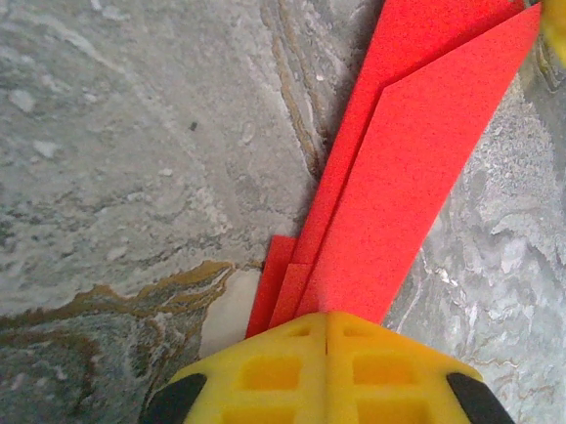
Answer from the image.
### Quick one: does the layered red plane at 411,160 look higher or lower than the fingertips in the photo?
higher

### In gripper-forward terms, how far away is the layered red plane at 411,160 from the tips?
roughly 31 mm

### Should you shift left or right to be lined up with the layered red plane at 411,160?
right

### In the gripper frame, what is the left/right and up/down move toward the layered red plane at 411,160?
right by 24 mm / up by 33 mm

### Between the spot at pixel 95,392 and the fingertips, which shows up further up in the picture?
the fingertips

